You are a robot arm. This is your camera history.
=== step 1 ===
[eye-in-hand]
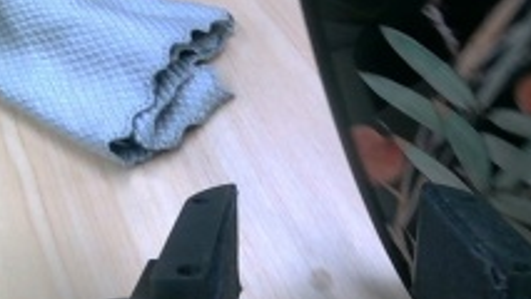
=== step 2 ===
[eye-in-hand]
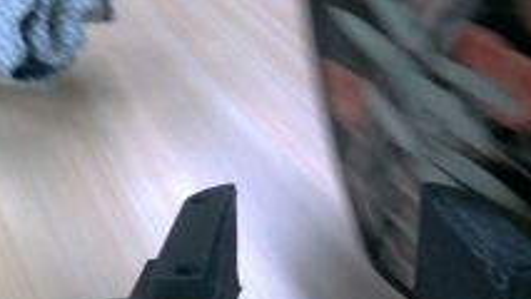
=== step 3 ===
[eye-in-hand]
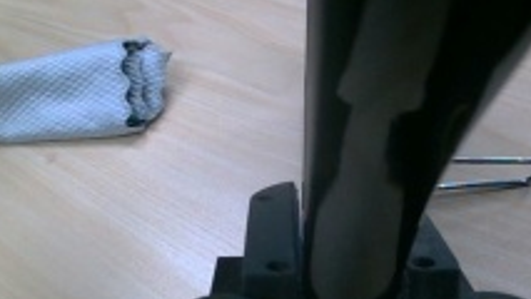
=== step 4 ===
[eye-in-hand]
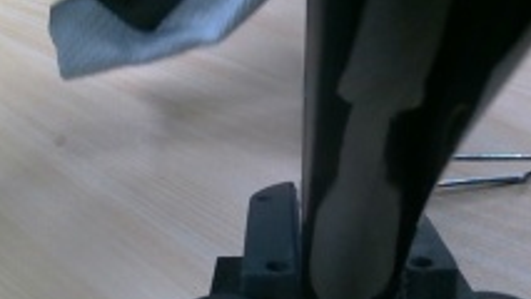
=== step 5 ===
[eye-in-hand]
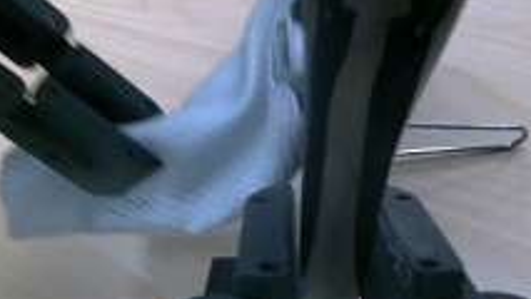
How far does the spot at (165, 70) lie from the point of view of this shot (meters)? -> 0.288
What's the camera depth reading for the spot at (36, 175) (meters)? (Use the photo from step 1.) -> 0.182
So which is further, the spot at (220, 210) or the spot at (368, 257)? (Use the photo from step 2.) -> spot at (368, 257)
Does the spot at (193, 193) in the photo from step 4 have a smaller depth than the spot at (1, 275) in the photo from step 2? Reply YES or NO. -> NO
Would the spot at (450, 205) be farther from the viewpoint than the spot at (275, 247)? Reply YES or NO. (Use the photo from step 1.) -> NO
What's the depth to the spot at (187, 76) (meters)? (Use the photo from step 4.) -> 0.274
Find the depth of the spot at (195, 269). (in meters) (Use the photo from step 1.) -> 0.073
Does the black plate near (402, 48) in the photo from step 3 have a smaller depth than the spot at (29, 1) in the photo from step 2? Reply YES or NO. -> YES
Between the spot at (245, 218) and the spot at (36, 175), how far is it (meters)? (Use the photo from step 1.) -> 0.073
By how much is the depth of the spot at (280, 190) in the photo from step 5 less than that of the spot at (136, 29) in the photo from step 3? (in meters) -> 0.209
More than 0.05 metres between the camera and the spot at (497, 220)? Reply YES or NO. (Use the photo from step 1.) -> YES
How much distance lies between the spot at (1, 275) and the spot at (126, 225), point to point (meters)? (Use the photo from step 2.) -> 0.037
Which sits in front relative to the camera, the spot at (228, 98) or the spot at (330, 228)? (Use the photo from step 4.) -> spot at (330, 228)
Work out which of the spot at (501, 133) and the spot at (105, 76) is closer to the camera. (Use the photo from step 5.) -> spot at (105, 76)
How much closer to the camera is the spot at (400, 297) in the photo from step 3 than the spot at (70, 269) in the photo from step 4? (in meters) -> 0.136
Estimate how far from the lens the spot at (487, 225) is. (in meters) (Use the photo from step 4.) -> 0.186
